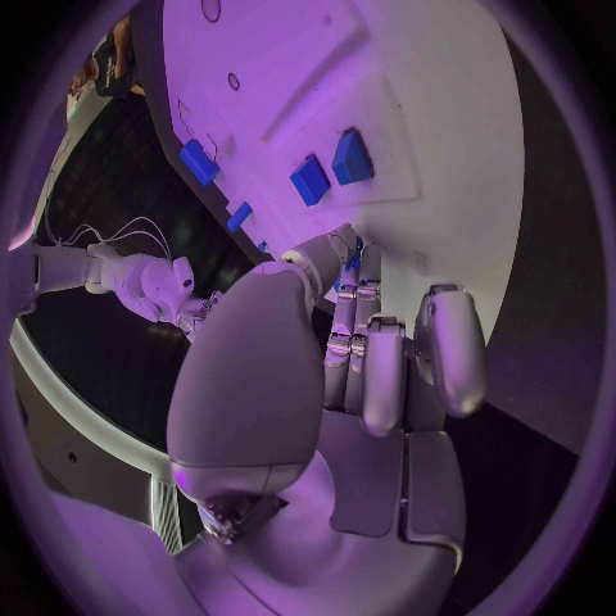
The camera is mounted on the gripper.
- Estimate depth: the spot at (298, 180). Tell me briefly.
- About 3.9 inches from the camera.
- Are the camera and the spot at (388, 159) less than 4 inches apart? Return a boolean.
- True
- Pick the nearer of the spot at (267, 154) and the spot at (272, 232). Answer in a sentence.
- That would be the spot at (267, 154).
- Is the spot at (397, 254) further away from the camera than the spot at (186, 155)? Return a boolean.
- False
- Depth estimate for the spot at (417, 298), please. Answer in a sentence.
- It's 5.5 inches away.
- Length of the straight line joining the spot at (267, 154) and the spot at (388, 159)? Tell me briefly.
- Close to 4.5 inches.
